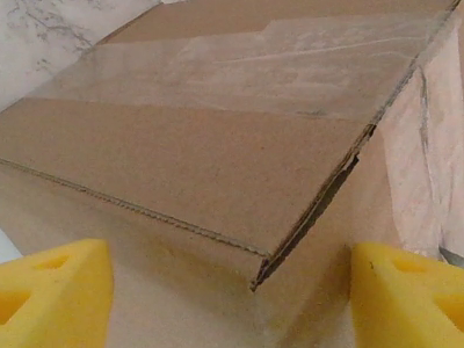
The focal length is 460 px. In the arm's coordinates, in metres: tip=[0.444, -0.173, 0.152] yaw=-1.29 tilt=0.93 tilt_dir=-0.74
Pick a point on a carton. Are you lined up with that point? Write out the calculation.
Carton: pixel (237, 183)
Going straight down, the gripper lands at: (228, 264)
Error right in the image ≈ -0.001 m
Error up in the image ≈ 0.017 m
Image right, in the arm's axes = (cos(yaw), sin(yaw)) = (cos(-1.29), sin(-1.29)) = (0.277, -0.961)
Image up, in the arm's axes = (-sin(yaw), cos(yaw)) = (0.961, 0.277)
Move = error right × image right + error up × image up = -0.001 × (0.277, -0.961) + 0.017 × (0.961, 0.277) = (0.016, 0.006) m
Target = tip + move = (0.444, -0.173) + (0.016, 0.006) = (0.460, -0.167) m
Distance to move = √(0.016² + 0.006²) = 0.017 m
Lined up (within 0.02 m)? 0.017 < 0.02, so yes
